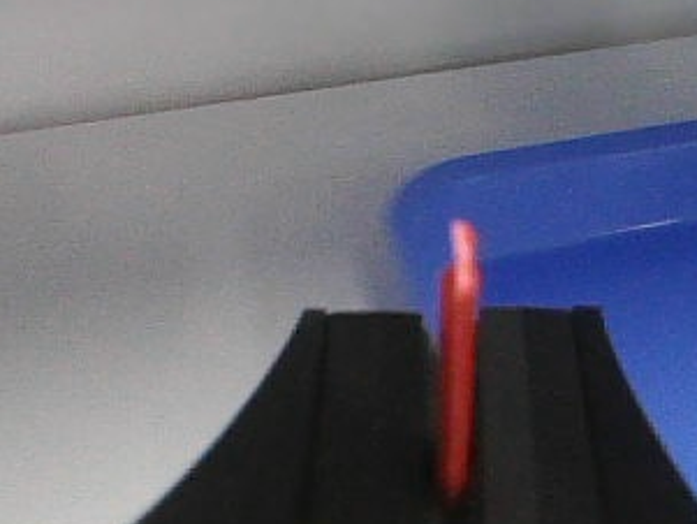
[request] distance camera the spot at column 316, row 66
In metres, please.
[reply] approx. 0.511 metres
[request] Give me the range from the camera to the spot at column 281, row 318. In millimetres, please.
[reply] approx. 384 millimetres
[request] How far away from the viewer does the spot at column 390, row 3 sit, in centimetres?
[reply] approx. 50.1 centimetres
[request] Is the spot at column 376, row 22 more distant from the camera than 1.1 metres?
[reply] no
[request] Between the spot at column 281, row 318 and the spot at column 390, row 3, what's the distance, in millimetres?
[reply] approx. 182 millimetres
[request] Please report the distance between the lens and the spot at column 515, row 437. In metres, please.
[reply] approx. 0.095 metres
